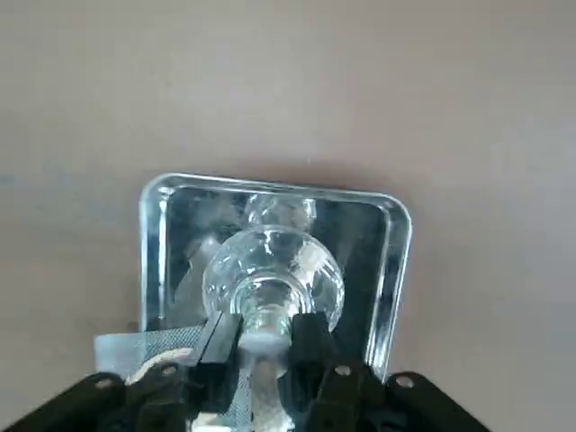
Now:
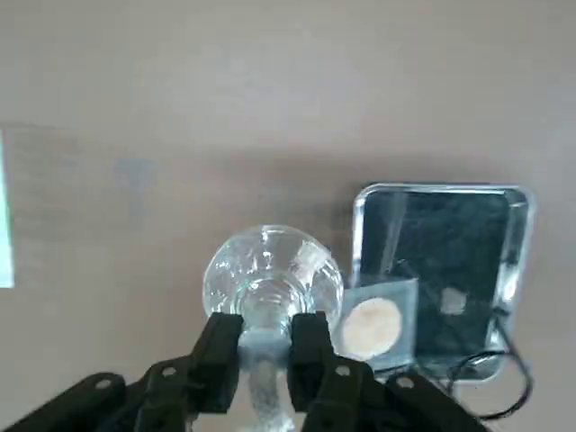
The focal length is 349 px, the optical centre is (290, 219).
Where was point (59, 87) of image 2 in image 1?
out of view
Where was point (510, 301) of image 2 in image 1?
[385, 365]
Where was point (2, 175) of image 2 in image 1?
out of view
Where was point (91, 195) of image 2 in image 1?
out of view
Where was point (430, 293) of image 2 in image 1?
hidden
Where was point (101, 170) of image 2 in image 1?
out of view
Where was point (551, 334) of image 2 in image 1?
hidden
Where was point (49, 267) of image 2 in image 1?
out of view
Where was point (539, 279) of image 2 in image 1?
[429, 335]
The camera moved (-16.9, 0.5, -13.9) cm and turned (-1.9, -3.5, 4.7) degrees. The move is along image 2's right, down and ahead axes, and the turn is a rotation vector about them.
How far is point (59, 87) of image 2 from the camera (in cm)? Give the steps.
In image 1: out of view, so can't triangulate
Estimated depth ≈ 39.9 cm
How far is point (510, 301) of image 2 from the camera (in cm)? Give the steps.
In image 1: (385, 365)
Lens distortion: small
Without the rotation = (385, 365) rotated by (1.9, 3.5, -4.7) degrees = (418, 345)
Parallax in x = 418 - 510 = -92 px
Pixels from centre = 418 - 290 = 128 px
Depth = (focal length * move right - pixels from centre * move ahead) / parallax = (349 * (-16.9) - 128 * (-13.9)) / (-92) = (-5898.1 - (-1779.2)) / (-92) = -4118.9 / (-92) = 44.8 cm
